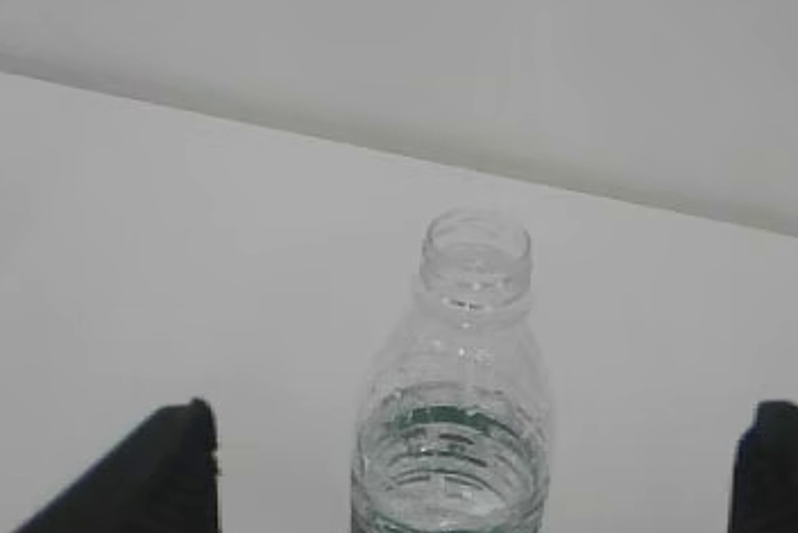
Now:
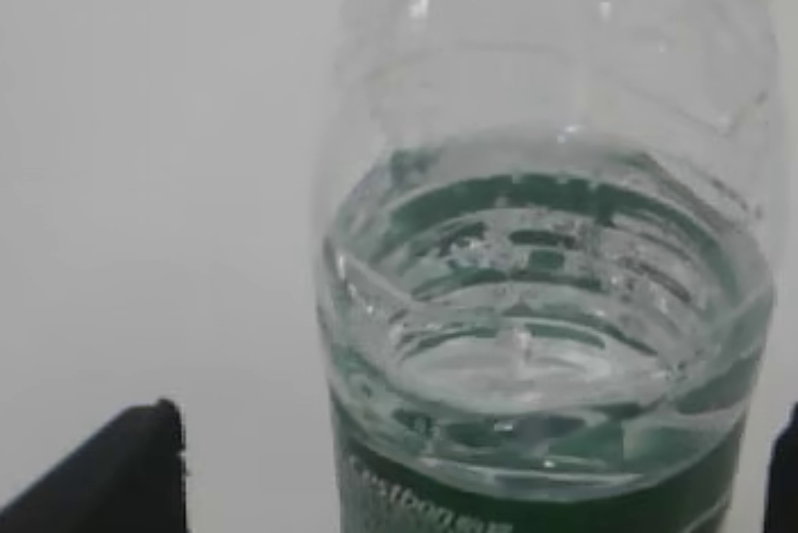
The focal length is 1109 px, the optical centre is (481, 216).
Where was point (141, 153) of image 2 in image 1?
[212, 306]
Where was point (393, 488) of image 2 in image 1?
out of view
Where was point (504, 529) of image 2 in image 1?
out of view
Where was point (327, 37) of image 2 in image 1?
[335, 222]
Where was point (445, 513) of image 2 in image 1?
out of view
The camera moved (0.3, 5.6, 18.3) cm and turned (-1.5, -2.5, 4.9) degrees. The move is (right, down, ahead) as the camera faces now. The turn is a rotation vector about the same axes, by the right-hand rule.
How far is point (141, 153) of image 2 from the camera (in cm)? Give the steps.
Same point in image 1: (212, 306)
Lens distortion: small
With the camera's turn undone = (212, 306) rotated by (1.5, 2.5, -4.9) degrees = (270, 296)
Disparity in y = 296 - 153 = 143 px
Pixels from centre = 296 - 216 = 80 px
Depth = (focal length × move down - pixels from centre × move ahead) / disparity = (1109 × 5.6 - 80 × 18.3) / 143 = (6210.4 - 1464) / 143 = 4746.4 / 143 = 33.2 cm
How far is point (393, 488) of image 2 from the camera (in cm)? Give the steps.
Same point in image 1: out of view, so can't triangulate
Estimated depth ≈ 13.8 cm
